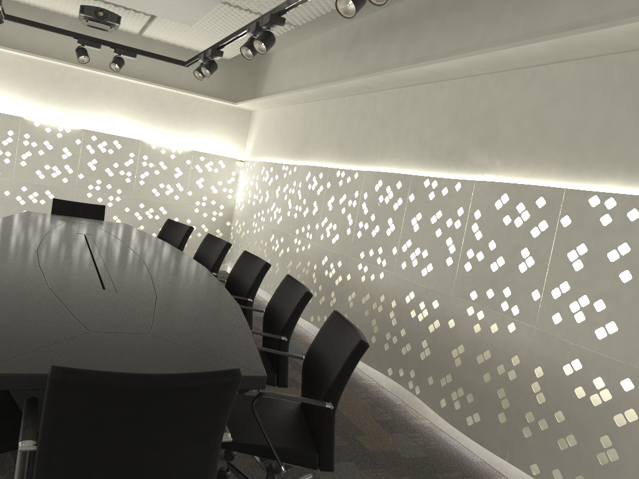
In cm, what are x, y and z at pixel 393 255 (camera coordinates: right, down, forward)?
(49, 10, 364)

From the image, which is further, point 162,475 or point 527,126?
point 527,126

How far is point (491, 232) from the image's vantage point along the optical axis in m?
2.86

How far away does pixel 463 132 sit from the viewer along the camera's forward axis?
3.27 meters

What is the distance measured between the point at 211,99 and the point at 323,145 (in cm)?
210

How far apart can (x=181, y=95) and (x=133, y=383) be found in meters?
5.77

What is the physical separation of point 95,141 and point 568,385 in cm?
531

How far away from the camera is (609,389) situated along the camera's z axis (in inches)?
85.8

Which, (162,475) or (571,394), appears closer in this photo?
(162,475)

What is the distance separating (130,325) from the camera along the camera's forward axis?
1.82 metres

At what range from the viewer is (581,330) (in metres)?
2.32

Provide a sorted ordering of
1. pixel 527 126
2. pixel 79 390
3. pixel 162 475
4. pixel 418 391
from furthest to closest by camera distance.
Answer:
pixel 418 391 > pixel 527 126 > pixel 162 475 > pixel 79 390

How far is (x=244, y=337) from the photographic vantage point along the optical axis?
76.0 inches

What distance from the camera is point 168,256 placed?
334 centimetres

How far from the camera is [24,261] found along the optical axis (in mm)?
2491

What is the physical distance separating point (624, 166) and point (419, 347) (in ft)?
4.97

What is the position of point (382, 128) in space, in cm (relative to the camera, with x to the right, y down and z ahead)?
(46, -82, 408)

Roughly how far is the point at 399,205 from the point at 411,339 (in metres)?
0.88

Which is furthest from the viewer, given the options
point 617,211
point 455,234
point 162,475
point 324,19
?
point 324,19

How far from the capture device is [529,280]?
2.62m

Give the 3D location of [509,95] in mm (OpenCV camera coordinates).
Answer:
(1020, -775, 2970)

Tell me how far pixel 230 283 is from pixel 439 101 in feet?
5.71

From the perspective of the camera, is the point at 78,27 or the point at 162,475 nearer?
the point at 162,475
